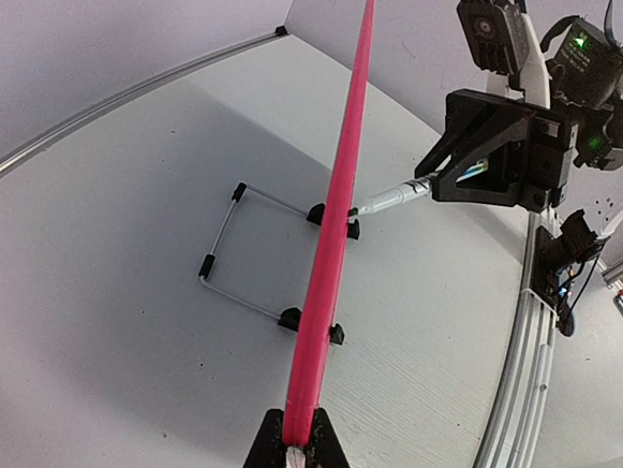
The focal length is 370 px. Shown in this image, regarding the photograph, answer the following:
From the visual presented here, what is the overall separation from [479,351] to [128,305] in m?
0.469

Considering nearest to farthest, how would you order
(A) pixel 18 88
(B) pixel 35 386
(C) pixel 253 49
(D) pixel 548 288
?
(B) pixel 35 386 → (A) pixel 18 88 → (D) pixel 548 288 → (C) pixel 253 49

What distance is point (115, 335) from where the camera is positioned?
1.065 feet

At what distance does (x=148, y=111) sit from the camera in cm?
50.6

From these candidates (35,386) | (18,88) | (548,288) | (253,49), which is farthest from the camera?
(253,49)

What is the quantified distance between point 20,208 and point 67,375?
0.216 m

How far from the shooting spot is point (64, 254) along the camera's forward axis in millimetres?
345

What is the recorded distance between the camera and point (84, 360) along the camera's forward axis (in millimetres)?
298

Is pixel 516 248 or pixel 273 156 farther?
pixel 516 248

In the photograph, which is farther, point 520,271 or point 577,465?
point 520,271

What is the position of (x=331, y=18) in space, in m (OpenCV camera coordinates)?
(0.052, -0.510, 0.765)

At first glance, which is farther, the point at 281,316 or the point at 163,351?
the point at 281,316

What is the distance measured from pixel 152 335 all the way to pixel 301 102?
485mm

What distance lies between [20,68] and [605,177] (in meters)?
1.086

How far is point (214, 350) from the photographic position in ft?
1.169

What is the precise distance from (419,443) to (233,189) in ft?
1.316

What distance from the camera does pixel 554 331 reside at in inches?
21.84

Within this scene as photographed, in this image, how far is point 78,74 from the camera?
419 millimetres

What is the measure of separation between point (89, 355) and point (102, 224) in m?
0.157

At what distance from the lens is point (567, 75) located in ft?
0.719

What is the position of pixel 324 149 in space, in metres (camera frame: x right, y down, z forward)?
(0.022, -0.138, 0.591)

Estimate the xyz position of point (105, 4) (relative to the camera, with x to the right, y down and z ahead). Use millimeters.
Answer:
(-279, -315, 376)

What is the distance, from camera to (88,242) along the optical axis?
1.196ft
